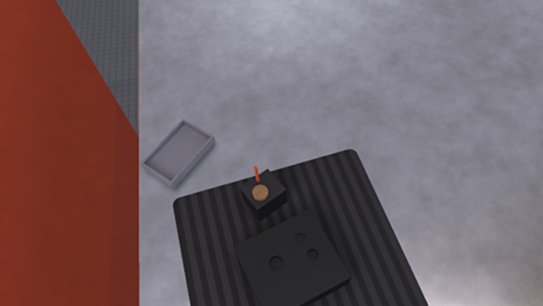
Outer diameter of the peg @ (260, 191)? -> about 3 cm
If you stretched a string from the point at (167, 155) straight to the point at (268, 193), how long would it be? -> about 24 cm
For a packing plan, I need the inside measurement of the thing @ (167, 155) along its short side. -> about 7 cm
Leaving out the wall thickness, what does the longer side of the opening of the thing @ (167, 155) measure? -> about 12 cm
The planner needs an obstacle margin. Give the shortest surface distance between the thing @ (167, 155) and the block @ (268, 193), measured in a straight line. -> about 13 cm
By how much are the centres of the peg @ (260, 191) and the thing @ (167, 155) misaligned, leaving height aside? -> about 20 cm
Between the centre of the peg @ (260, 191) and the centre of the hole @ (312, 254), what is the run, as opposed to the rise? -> about 13 cm
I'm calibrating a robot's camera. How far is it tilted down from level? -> about 58°
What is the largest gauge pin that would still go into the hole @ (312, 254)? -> about 2 cm
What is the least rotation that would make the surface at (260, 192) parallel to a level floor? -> about 1°
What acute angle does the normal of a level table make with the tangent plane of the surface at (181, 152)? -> about 90°
